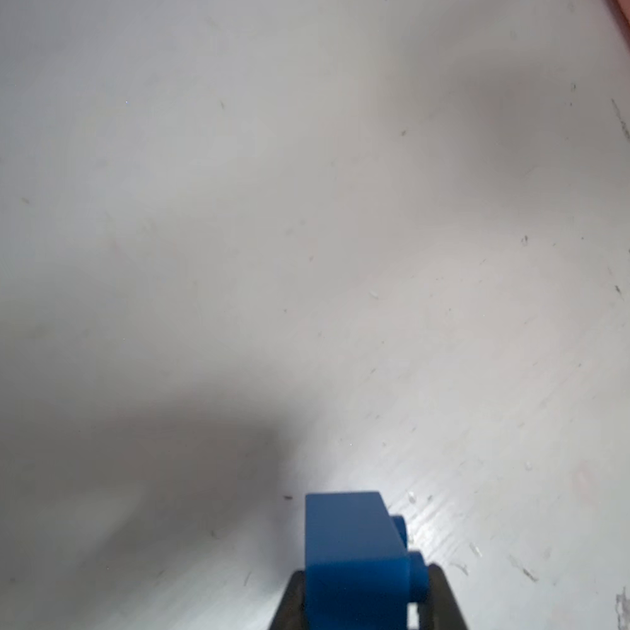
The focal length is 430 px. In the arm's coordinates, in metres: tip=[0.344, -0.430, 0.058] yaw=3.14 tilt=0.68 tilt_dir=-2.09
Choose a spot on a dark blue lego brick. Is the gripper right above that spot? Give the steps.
Dark blue lego brick: at (352, 604)
Going straight down, the gripper lands at: (356, 586)
Gap right in the picture ≈ -0.006 m
Gap up in the picture ≈ 0.003 m
Picture right, in the arm's axes = (cos(yaw), sin(yaw)) = (cos(3.14), sin(3.14)) = (-1.000, 0.002)
Picture up, in the arm's axes = (-sin(yaw), cos(yaw)) = (-0.002, -1.000)
Move = gap right × picture right + gap up × picture up = -0.006 × (-1.000, 0.002) + 0.003 × (-0.002, -1.000) = (0.006, -0.003) m
Goal = tip + move = (0.344, -0.430) + (0.006, -0.003) = (0.350, -0.433) m
Length of the move = √(0.006² + (-0.003)²) = 0.007 m
Lined up (within 0.02 m)? 0.007 < 0.02, so yes
